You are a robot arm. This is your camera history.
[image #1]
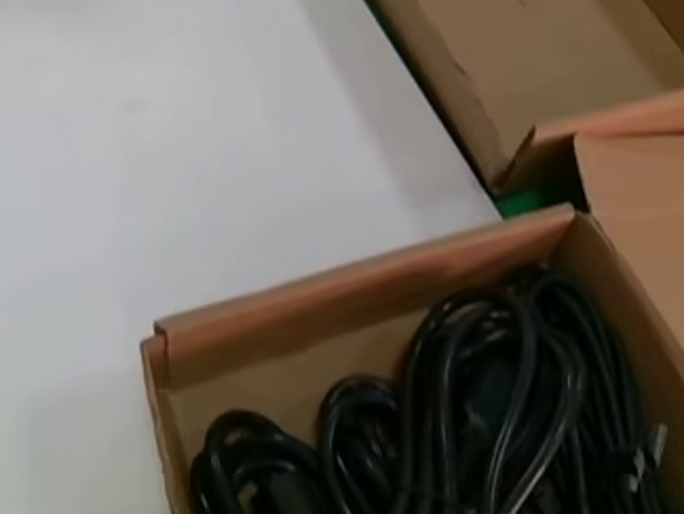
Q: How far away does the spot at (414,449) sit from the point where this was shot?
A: 28.7 centimetres
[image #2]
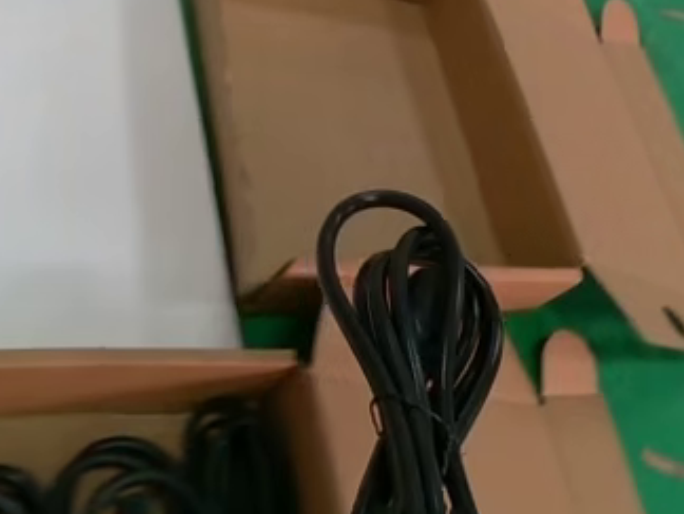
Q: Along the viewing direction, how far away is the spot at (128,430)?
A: 33.2 centimetres
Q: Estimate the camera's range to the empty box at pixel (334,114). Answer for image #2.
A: 48.7 centimetres
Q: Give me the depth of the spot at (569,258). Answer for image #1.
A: 35.2 centimetres
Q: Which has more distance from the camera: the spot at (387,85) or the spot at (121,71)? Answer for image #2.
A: the spot at (387,85)
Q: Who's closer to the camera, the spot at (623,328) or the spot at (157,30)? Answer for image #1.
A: the spot at (623,328)
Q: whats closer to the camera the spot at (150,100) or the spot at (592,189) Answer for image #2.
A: the spot at (150,100)
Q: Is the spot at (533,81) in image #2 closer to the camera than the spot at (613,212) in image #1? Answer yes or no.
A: no
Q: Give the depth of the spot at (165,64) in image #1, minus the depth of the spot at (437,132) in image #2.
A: -10.3 centimetres
